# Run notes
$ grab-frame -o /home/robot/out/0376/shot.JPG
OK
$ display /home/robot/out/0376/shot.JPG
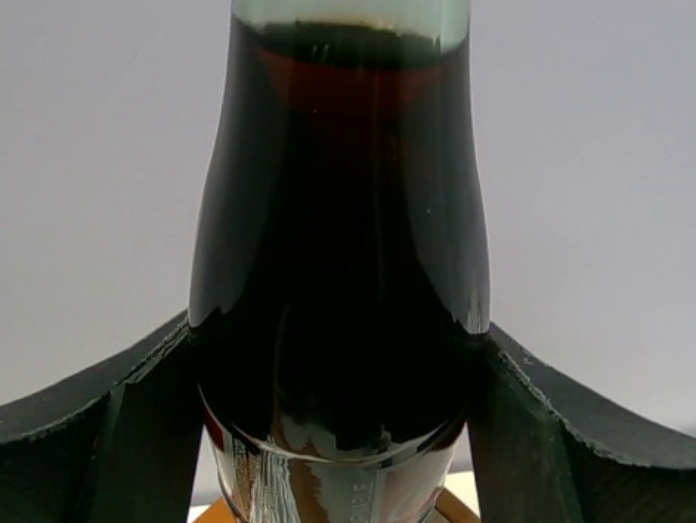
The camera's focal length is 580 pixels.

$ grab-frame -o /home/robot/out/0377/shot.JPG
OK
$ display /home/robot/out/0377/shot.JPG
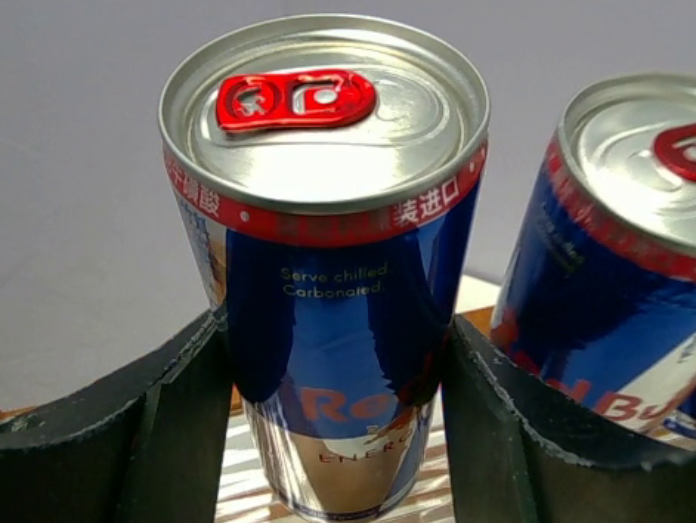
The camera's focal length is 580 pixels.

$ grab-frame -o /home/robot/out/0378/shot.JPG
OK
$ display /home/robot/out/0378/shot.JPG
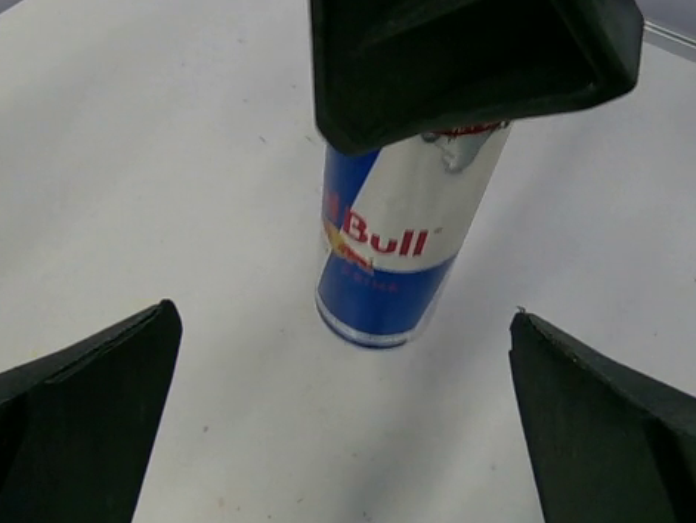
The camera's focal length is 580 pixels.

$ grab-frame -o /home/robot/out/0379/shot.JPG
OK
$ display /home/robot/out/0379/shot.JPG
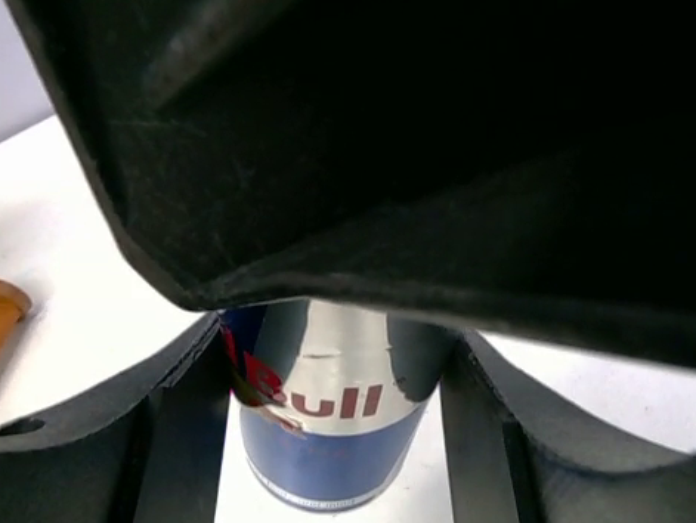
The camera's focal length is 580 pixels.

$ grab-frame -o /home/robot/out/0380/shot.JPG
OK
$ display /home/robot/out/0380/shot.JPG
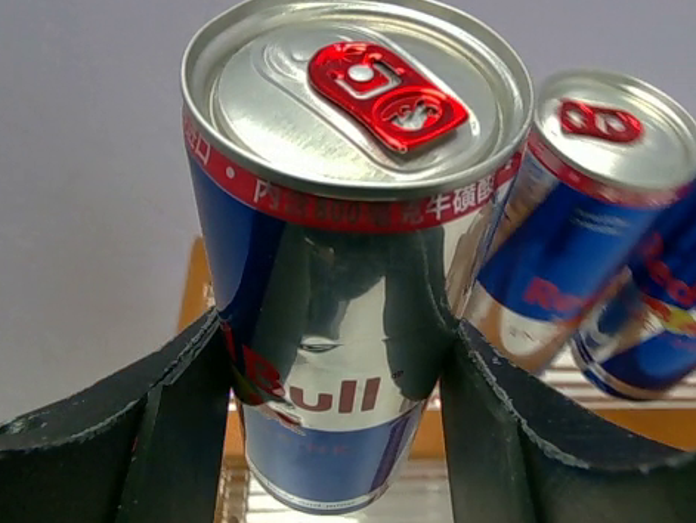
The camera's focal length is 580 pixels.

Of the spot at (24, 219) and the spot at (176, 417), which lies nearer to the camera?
The spot at (176, 417)
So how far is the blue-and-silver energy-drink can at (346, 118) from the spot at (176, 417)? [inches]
Around 2.2 inches
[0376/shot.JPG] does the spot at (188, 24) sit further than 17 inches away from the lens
No
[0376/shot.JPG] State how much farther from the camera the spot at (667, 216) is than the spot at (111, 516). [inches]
Around 11.1 inches
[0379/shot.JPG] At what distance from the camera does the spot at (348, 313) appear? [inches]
Around 3.9 inches
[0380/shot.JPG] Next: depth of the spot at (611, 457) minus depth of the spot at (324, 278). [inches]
Around -0.9 inches
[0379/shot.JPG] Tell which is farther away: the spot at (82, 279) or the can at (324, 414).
The spot at (82, 279)
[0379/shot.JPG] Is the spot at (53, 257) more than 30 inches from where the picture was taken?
No
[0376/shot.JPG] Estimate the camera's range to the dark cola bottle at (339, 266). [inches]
Around 3.6 inches
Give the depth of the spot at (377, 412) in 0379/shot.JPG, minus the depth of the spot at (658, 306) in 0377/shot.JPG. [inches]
0.9 inches
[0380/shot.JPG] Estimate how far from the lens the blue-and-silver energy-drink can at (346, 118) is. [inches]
Around 3.2 inches
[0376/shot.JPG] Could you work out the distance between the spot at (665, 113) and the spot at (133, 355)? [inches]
Around 12.2 inches
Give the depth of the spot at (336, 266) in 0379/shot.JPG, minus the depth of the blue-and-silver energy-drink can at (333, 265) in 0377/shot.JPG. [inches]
-1.1 inches
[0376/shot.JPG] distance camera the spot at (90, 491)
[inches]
Around 3.2 inches
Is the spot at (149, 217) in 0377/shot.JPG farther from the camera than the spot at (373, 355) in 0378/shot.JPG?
Yes
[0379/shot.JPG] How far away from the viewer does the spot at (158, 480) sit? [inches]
Around 3.5 inches
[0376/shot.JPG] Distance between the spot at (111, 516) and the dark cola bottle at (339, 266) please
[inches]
Around 2.0 inches
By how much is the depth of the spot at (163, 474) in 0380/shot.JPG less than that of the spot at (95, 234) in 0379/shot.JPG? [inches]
15.1 inches
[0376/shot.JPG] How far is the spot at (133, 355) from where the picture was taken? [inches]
Around 4.3 inches
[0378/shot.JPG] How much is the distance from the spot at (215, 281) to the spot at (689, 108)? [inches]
Around 15.7 inches
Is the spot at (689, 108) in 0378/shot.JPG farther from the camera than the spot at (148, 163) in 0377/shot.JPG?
Yes
